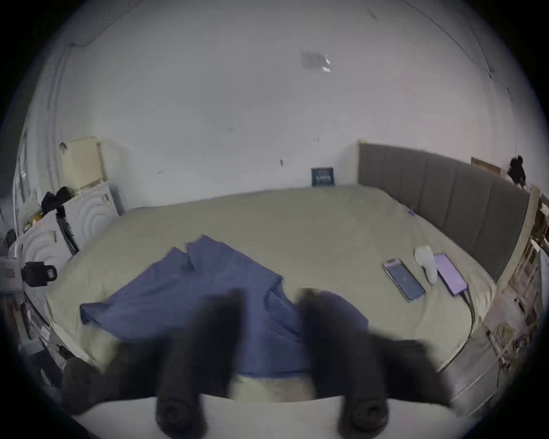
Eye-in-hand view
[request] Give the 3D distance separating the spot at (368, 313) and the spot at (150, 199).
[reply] 1.613 m
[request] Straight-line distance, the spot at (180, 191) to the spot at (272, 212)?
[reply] 0.862 m
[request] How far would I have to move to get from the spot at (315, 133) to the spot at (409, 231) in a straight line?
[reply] 0.907 m
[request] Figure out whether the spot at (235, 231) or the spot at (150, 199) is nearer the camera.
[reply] the spot at (235, 231)
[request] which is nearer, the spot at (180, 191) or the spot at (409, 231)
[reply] the spot at (409, 231)
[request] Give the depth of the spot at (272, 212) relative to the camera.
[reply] 0.766 m
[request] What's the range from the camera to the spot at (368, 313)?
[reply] 0.275 m
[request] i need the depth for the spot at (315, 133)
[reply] 1.043 m
